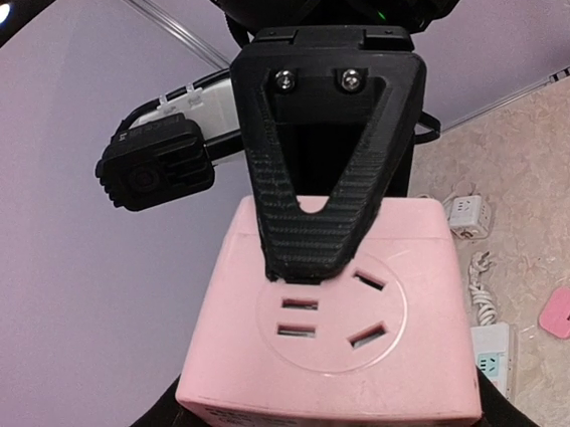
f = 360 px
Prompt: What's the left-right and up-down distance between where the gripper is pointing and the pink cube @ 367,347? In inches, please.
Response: 0.3 in right, 1.2 in up.

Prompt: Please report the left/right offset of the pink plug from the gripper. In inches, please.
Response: 12.6 in right.

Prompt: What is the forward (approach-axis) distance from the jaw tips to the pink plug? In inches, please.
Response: Roughly 7.9 in.

